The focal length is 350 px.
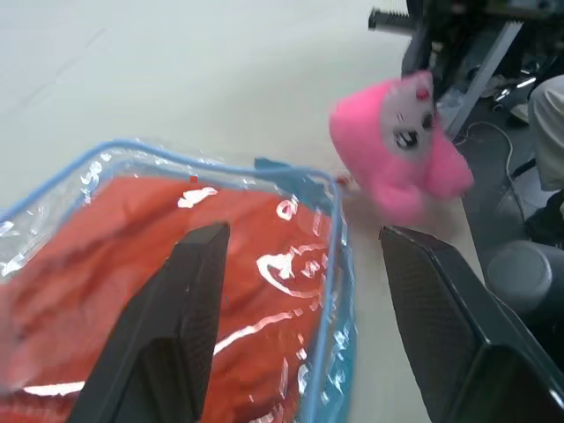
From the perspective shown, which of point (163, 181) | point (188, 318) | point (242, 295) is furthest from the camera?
point (163, 181)

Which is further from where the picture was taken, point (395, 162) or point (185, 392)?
point (395, 162)

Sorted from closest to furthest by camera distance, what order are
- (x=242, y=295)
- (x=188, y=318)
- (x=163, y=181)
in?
(x=188, y=318)
(x=242, y=295)
(x=163, y=181)

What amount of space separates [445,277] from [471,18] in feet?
0.732

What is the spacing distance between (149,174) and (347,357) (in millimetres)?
187

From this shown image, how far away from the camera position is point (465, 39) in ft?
0.752

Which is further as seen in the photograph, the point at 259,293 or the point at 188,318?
the point at 259,293

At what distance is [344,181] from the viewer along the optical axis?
0.256 metres

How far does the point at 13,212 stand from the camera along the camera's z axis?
0.780 feet

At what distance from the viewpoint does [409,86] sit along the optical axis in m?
0.214

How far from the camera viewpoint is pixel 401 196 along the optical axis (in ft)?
0.743

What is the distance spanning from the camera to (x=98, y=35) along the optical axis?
0.437m

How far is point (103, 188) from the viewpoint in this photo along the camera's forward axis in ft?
0.826

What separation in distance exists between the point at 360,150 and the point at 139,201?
151 mm

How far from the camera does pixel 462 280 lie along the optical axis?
0.067 metres

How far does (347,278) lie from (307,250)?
0.028m

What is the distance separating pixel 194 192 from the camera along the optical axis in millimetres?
237

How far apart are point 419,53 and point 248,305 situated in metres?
0.209

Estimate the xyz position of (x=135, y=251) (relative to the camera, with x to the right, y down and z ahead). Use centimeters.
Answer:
(-8.6, 2.3, 20.3)

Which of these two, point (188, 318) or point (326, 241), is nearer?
point (188, 318)

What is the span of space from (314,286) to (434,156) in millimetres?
123

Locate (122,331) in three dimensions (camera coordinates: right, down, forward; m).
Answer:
(-0.028, 0.021, 0.061)

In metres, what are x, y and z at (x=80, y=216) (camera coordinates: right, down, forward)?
(-0.135, 0.002, 0.232)
